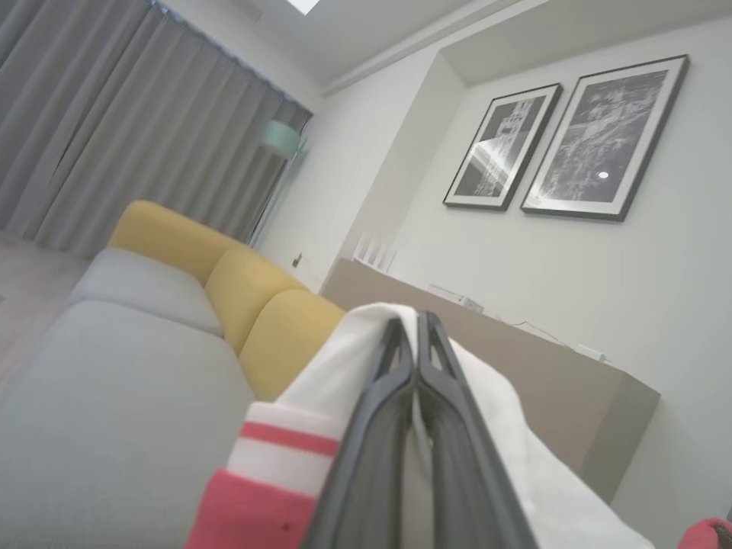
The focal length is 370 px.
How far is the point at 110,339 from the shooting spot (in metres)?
1.09

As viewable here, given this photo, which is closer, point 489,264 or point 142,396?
point 142,396

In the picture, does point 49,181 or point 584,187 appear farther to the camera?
point 49,181

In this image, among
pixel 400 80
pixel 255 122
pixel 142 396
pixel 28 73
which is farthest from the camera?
pixel 255 122

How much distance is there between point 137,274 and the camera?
2.04 metres

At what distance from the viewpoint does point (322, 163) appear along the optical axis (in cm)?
284.3

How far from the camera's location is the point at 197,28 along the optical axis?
318.4 cm

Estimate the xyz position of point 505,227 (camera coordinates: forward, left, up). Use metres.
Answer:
(1.486, -0.571, 0.194)

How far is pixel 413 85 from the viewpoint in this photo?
2.16 meters

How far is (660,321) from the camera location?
0.88 meters

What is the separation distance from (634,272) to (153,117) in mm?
3516

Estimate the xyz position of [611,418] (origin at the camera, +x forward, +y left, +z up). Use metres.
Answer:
(0.709, -0.516, -0.303)

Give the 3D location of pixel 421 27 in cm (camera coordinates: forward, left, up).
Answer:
(243.2, -36.1, 160.8)

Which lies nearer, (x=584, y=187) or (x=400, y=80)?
(x=584, y=187)

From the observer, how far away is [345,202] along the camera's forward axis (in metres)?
2.21

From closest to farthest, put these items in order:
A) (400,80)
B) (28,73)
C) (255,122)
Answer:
(400,80) → (28,73) → (255,122)

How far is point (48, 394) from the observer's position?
2.472ft

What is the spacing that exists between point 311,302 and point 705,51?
160.4cm

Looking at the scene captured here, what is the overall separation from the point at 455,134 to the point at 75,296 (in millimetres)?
1906

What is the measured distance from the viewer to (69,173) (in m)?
3.00

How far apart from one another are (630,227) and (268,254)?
8.080 feet

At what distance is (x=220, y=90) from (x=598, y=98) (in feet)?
10.05

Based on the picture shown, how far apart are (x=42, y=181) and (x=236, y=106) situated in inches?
60.99
